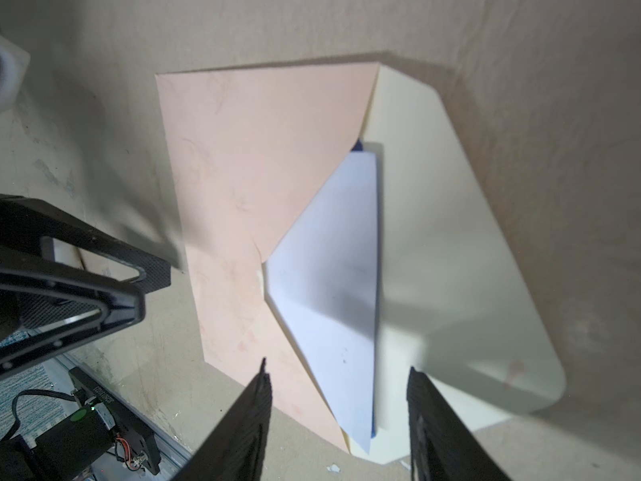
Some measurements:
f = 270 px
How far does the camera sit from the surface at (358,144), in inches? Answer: 3.4 in
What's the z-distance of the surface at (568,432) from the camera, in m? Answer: 0.079 m
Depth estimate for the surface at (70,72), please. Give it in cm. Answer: 16.8 cm
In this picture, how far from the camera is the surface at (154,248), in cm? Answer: 18.3 cm
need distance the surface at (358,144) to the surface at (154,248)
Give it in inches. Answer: 6.2 in
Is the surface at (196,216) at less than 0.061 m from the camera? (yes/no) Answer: No
